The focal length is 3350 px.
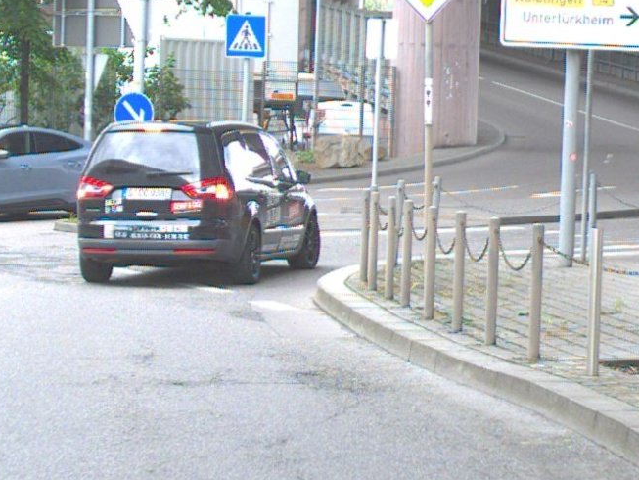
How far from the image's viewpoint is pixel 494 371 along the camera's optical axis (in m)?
22.0

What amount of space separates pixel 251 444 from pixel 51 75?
170 ft

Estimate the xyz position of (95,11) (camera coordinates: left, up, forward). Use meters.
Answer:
(4.19, 4.25, 62.82)

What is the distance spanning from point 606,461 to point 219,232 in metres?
17.8

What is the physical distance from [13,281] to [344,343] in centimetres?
882

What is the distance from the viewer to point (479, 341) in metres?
23.9

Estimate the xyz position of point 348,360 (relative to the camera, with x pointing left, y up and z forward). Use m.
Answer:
(-0.21, -0.87, 24.64)

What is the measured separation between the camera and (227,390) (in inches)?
854

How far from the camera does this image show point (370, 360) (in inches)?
968

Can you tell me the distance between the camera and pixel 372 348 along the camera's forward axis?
2581cm

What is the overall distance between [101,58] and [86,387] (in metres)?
47.9

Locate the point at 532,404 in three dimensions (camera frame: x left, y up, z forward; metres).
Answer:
(-1.32, -1.00, 20.67)

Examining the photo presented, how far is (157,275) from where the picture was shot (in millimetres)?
35959

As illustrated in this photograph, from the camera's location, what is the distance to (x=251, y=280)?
34.9m

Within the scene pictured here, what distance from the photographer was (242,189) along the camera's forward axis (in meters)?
34.5

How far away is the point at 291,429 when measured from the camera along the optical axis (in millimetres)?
18693
